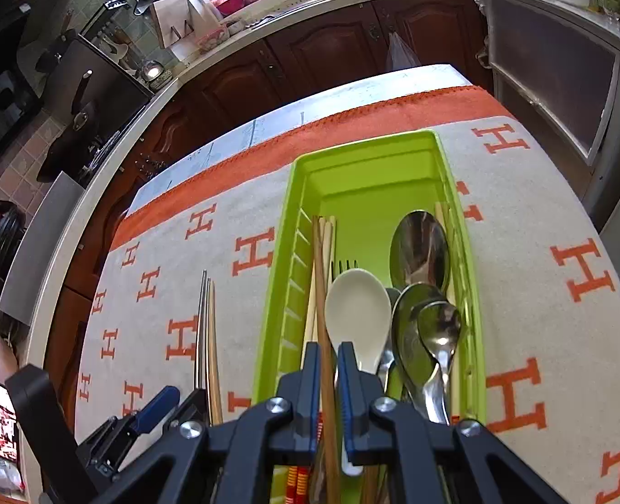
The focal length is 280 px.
Could you tell me how far apart the spot at pixel (x=557, y=340) and the spot at pixel (x=117, y=241) really are? (Unit: centimeters) Round it. Answer in a sentence. The spot at pixel (x=557, y=340) and the spot at pixel (x=117, y=241) sit about 63 cm from each other.
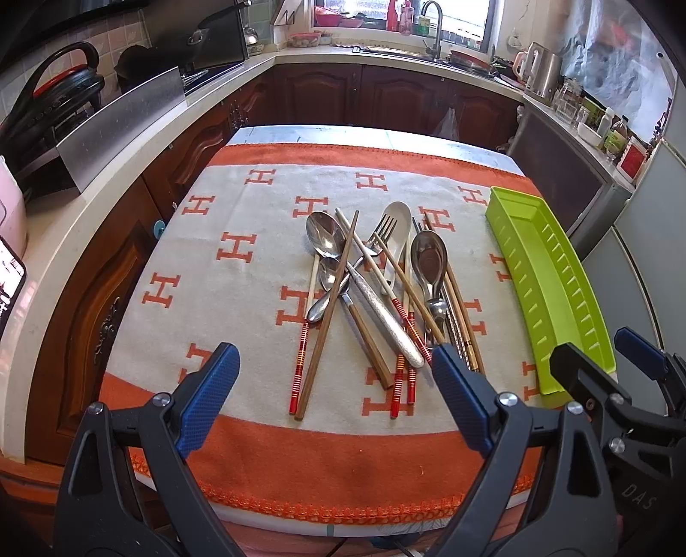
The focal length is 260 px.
Could you tell me how far apart the spot at pixel (x=301, y=73) and the spot at pixel (x=147, y=163) really are? (Unit: centimeters) Round it. Answer in a sentence. The spot at pixel (x=301, y=73) and the spot at pixel (x=147, y=163) sit about 82 cm from each other.
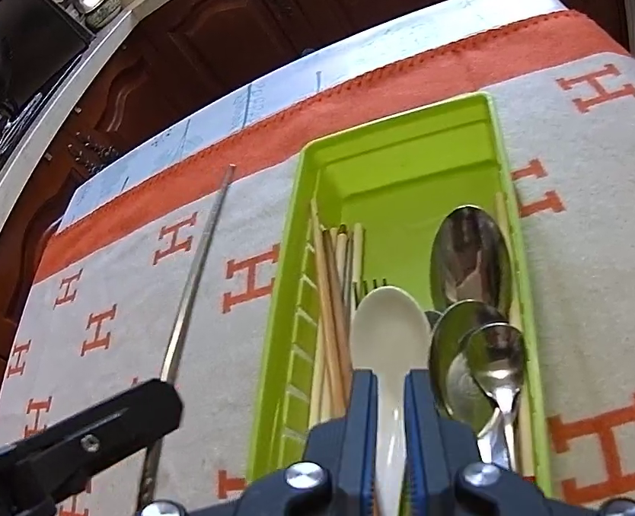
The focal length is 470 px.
Could you tell me how far apart the spot at pixel (x=605, y=230) and the spot at pixel (x=67, y=215) really are? (Unit: centimeters) Round it. Answer in a sentence. The spot at pixel (x=605, y=230) and the spot at pixel (x=67, y=215) sit about 65 cm from each other.
